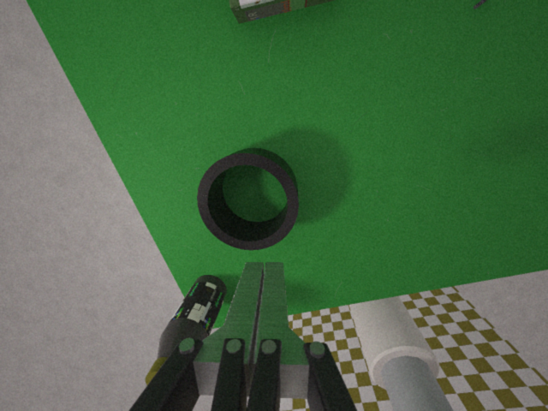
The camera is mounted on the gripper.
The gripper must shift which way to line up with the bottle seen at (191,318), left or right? The side of the gripper that the bottle seen at (191,318) is on is the left.
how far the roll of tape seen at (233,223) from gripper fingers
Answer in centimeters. The distance from the fingertips to the roll of tape seen at (233,223) is 13.3 cm.
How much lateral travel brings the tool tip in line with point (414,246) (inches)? Relative to the jaws, the side-to-side position of point (414,246) is 6.5 in right.
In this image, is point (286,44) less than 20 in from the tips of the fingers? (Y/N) Y.
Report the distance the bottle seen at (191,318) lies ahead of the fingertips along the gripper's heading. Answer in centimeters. For the fingertips to be even with the bottle seen at (191,318), the arm must advance 7.6 cm.
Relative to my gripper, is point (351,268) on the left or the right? The side of the gripper that point (351,268) is on is the right.
